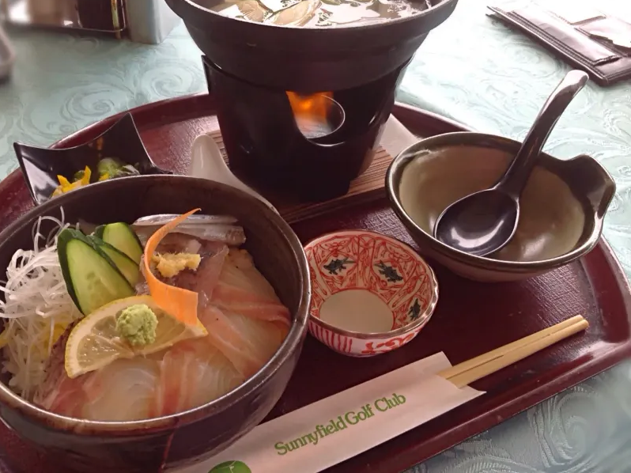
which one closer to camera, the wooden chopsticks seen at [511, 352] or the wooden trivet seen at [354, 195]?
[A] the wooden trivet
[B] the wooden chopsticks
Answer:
B
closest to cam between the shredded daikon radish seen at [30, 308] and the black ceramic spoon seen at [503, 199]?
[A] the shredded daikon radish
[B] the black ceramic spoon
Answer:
A
